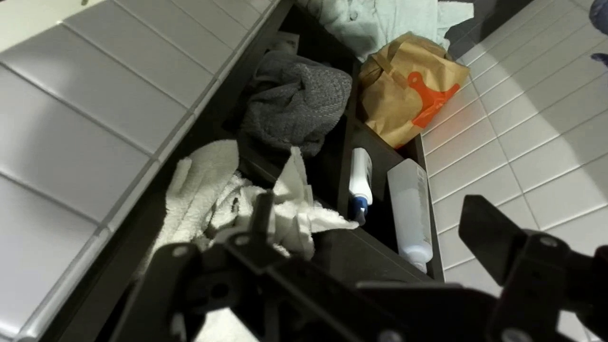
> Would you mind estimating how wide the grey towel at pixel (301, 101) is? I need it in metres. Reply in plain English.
About 0.143 meters, judging by the image.
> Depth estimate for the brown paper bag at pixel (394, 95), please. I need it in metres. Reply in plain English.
Maybe 0.680 meters.
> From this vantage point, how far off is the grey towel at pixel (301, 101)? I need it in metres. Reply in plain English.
It's about 0.524 meters away.
